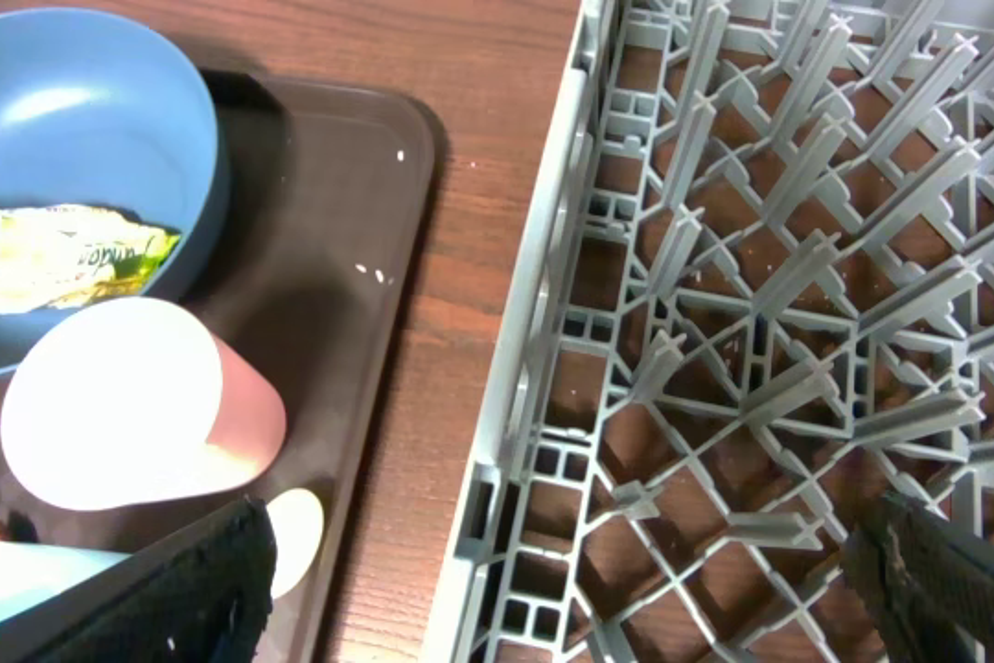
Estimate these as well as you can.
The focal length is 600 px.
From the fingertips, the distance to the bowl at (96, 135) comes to 0.390m.
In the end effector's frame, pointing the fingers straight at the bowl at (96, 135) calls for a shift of 0.267m to the left and 0.031m up.
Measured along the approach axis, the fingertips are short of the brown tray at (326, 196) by 0.262m.
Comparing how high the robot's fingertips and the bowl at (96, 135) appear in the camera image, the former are lower.
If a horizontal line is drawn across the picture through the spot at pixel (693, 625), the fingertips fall above it.
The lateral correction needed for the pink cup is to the left.
